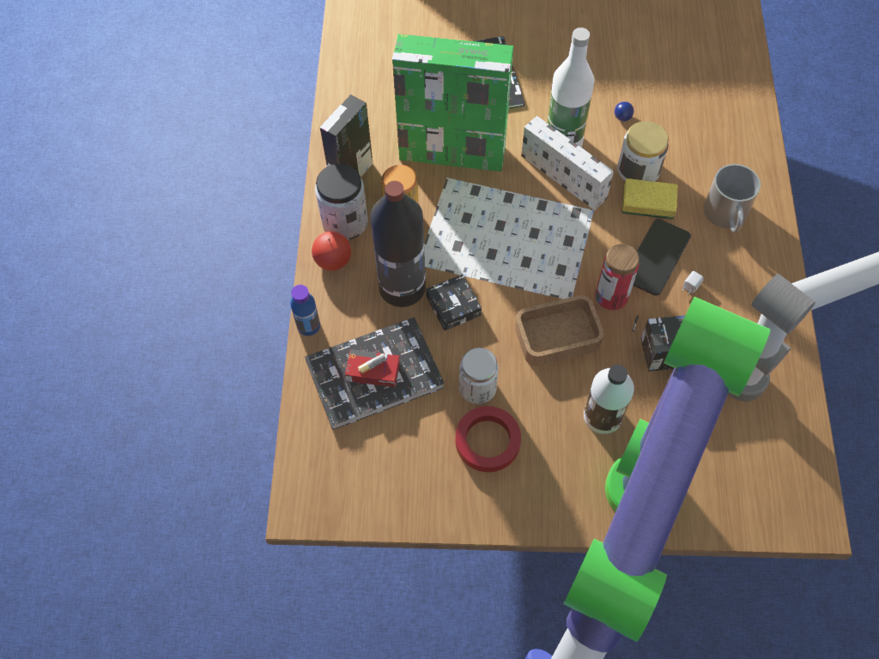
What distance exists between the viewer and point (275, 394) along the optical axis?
2514mm

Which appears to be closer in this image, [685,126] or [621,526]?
[621,526]

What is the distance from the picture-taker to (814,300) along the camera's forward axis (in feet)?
4.66

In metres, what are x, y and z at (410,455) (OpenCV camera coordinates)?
(-0.049, 0.215, 1.707)

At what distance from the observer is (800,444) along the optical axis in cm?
171.0

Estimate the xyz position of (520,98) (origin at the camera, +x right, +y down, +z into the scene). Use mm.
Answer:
(168, -478, 2059)

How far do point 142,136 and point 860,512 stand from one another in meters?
2.18

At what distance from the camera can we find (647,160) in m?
1.89

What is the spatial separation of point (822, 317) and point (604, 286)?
3.580ft

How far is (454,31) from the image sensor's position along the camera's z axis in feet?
7.08

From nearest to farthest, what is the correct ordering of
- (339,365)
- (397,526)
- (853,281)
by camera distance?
(853,281) < (397,526) < (339,365)

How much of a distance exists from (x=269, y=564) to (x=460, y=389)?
84.0 centimetres

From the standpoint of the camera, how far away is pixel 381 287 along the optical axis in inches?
71.34

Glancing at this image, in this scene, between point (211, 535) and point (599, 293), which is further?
point (211, 535)

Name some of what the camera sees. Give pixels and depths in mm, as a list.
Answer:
- box [375,374]: 1727 mm
- phone [659,256]: 1879 mm

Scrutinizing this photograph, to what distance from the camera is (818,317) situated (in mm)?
2605

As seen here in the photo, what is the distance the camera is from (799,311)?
1.40 m

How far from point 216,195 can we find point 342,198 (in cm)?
111.3
